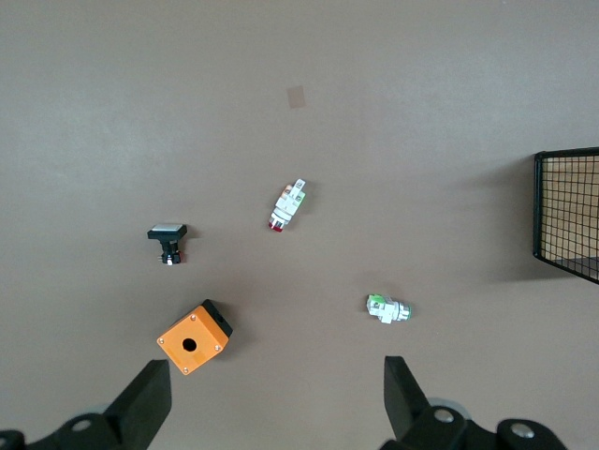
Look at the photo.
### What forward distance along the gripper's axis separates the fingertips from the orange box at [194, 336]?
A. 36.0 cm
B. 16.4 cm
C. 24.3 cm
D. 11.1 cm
A

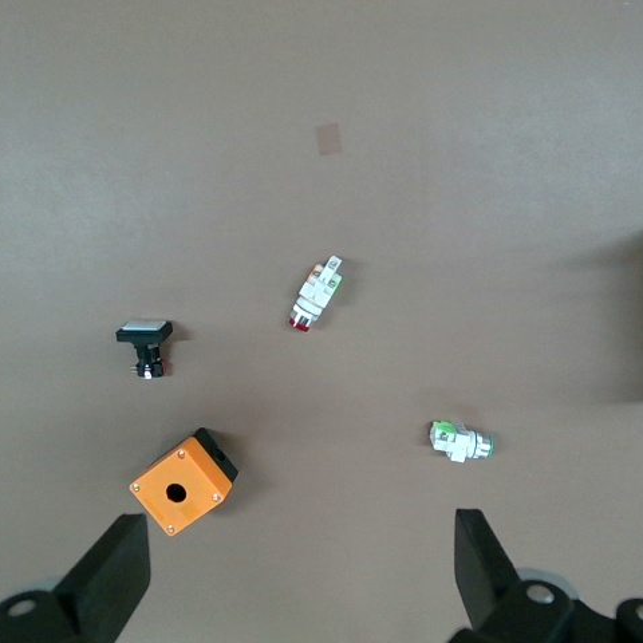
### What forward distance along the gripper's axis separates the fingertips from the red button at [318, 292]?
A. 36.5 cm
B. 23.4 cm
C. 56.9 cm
A

